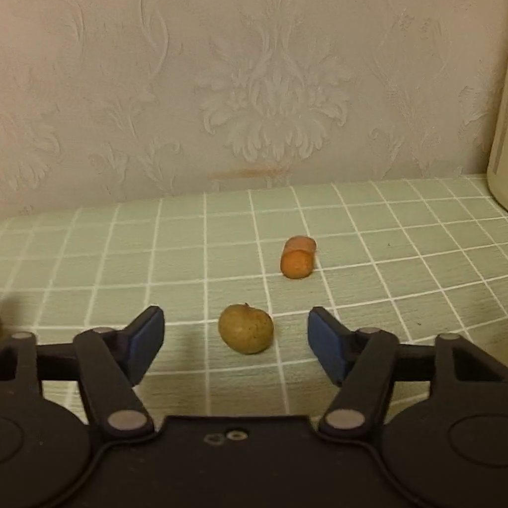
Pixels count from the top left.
Which is the more faraway one, the yellow-green fruit or the embossed floral wallpaper?

embossed floral wallpaper

Does a 1 centimetre opening suffice to grasp the yellow-green fruit across its width?

no

